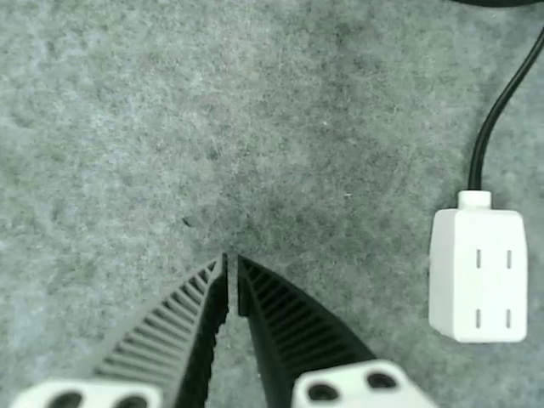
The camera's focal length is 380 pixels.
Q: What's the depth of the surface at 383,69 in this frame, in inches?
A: 6.2 in
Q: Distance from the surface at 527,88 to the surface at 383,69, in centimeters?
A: 6.6 cm
